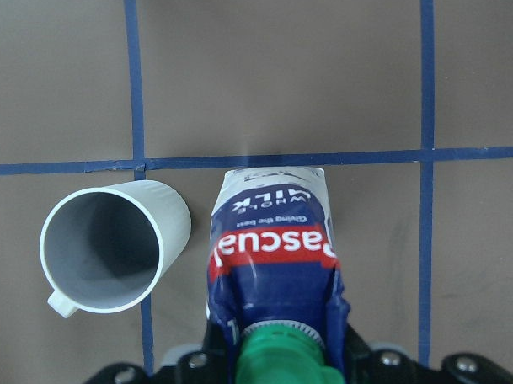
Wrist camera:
The gap between the jaw tips and the green cap at (281,356) is about 0.042 m.
